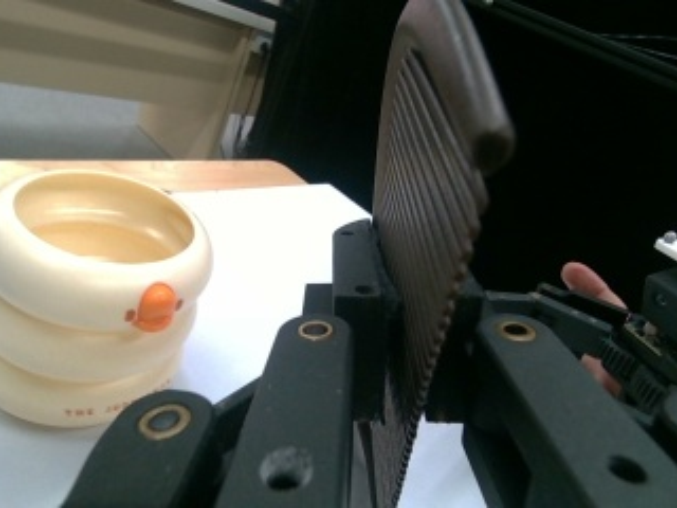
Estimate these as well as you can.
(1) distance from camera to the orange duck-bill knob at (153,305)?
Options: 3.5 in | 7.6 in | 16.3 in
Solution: 7.6 in
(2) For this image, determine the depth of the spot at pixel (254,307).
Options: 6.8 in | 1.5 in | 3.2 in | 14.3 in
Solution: 14.3 in
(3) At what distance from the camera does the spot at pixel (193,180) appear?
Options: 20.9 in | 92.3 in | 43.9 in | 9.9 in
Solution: 20.9 in
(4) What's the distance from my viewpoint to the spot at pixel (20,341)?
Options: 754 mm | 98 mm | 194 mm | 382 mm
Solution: 194 mm
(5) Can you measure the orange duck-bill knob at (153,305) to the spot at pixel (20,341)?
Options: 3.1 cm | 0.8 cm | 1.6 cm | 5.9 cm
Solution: 5.9 cm
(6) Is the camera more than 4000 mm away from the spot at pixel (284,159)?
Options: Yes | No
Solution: No
